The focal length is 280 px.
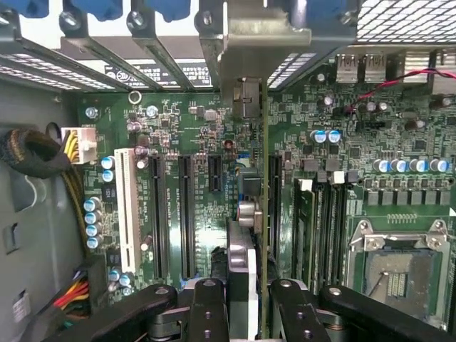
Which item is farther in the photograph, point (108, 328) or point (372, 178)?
point (372, 178)

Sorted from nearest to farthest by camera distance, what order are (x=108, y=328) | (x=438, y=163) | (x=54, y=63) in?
1. (x=108, y=328)
2. (x=54, y=63)
3. (x=438, y=163)

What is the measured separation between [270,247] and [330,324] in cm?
11.0

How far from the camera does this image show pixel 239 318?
0.366ft

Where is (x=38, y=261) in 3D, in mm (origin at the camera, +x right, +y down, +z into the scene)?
(-111, 51, 163)

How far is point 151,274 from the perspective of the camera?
0.209 metres

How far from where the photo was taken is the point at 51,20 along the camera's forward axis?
0.082 m

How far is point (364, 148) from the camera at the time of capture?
7.73 inches

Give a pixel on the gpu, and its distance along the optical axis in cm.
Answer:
(262, 214), 12.6 cm

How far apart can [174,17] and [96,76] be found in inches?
3.08

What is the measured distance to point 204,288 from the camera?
102 millimetres

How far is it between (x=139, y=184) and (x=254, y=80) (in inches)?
4.63

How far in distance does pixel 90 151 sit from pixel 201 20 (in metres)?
0.135

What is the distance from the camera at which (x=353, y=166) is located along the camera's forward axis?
198mm

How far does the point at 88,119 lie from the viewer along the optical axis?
19.3 centimetres

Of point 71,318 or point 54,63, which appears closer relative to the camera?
point 54,63

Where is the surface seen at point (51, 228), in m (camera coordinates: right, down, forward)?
(-0.111, 0.034, 0.175)

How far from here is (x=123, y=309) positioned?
86mm
